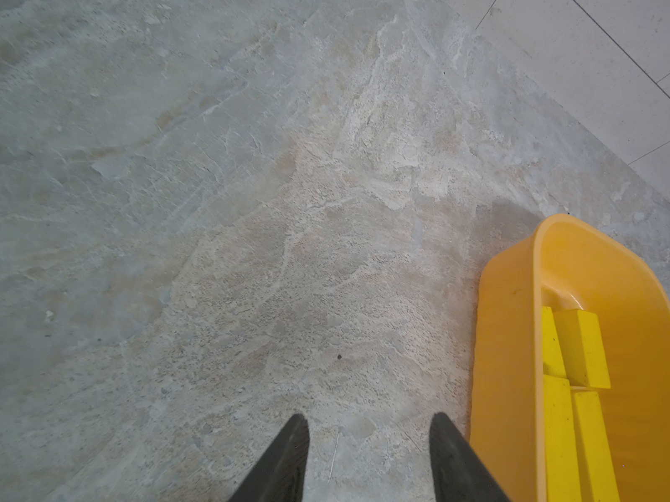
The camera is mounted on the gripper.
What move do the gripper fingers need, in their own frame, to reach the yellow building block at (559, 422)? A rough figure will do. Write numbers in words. fourteen centimetres right, ten centimetres down, seven centimetres forward
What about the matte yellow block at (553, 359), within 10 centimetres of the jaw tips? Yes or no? no
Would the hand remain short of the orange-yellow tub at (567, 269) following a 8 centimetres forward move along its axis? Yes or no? yes
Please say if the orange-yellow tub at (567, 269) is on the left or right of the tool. right
